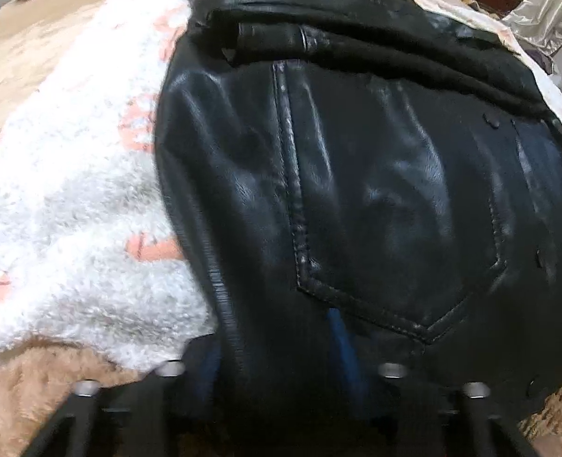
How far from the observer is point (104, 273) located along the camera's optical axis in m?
0.102

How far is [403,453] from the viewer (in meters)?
0.046

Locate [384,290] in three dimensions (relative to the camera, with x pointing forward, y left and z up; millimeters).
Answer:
(117, -45, -26)

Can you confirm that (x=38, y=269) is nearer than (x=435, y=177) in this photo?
Yes

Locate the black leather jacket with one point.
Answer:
(374, 191)

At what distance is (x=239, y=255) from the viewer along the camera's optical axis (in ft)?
0.358

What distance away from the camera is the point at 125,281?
102mm

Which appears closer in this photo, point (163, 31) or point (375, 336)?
point (375, 336)

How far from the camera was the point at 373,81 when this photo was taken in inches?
6.58

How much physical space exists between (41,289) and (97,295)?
32 mm

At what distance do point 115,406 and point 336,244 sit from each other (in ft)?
0.333

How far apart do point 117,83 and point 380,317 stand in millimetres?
200

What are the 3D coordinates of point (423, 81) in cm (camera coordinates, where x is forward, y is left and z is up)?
(18.7, -11.1, 11.8)

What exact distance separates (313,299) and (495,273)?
4.34 inches

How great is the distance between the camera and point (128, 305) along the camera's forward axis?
9.9 cm

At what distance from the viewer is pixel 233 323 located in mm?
100

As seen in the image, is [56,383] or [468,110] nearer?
[56,383]

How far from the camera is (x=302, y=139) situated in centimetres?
13.2
